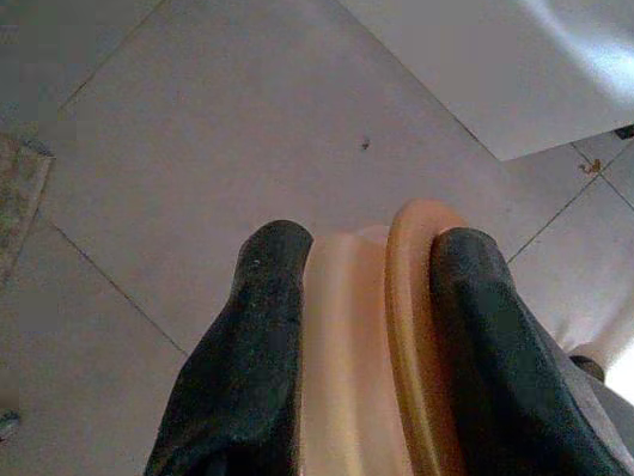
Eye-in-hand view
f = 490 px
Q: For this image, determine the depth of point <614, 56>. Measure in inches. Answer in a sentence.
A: From where the picture was taken, point <614, 56> is about 11.7 in away.
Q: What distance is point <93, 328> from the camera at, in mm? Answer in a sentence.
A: The estimated depth of point <93, 328> from the camera is 714 mm.
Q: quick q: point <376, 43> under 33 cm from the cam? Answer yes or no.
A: no
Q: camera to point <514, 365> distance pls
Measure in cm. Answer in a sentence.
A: The range from the camera to point <514, 365> is 6.1 cm.
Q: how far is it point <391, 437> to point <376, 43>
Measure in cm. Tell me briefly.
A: Straight-line distance, point <391, 437> to point <376, 43>: 65.7 cm.
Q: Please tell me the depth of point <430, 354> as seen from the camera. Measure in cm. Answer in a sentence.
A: The distance from the camera to point <430, 354> is 7.6 cm.
